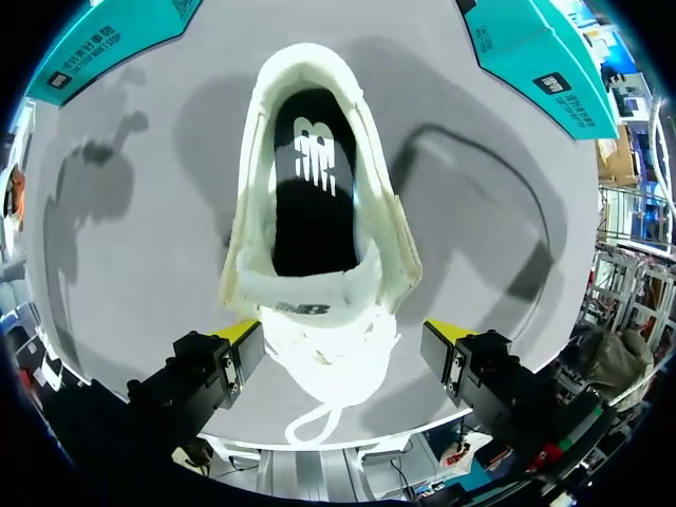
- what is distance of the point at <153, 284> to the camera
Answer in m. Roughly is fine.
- 0.18m
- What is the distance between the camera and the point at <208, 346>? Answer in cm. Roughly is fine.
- 7cm
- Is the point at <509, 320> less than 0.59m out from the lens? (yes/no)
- Yes
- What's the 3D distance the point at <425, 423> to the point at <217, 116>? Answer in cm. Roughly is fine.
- 56cm
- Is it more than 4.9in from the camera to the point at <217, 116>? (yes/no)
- Yes
